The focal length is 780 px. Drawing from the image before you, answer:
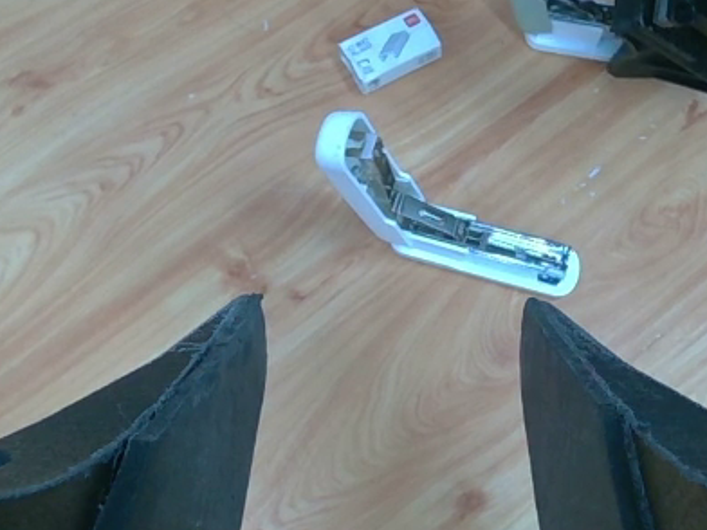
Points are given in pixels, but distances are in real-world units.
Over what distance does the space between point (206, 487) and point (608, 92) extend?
422 mm

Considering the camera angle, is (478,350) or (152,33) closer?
(478,350)

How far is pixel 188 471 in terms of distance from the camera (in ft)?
0.306

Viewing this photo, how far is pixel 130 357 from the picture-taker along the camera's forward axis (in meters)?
0.428

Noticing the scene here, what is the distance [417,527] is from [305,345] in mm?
110

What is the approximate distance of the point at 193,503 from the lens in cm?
9.7

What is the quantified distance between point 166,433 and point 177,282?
0.362m

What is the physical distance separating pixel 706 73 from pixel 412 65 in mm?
166

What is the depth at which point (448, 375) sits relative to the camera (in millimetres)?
420

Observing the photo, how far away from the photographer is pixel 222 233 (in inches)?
17.54

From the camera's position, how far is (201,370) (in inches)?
4.13

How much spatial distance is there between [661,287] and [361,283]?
0.168 meters

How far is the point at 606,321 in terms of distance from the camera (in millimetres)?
425

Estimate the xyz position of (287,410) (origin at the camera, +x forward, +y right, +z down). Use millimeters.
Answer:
(419, -34, 76)

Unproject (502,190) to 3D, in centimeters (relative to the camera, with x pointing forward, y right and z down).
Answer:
(44.8, 8.7, -4.4)

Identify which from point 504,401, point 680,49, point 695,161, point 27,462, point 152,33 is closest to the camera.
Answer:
point 27,462

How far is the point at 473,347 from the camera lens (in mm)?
424

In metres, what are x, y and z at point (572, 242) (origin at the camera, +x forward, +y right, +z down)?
(0.438, 0.125, -0.013)

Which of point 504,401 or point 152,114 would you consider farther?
point 152,114

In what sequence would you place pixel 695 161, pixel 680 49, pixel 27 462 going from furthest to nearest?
1. pixel 695 161
2. pixel 680 49
3. pixel 27 462

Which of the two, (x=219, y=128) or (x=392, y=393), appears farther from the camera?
(x=219, y=128)

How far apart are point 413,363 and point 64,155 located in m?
0.236

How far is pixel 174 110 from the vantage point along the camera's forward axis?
46.7 centimetres
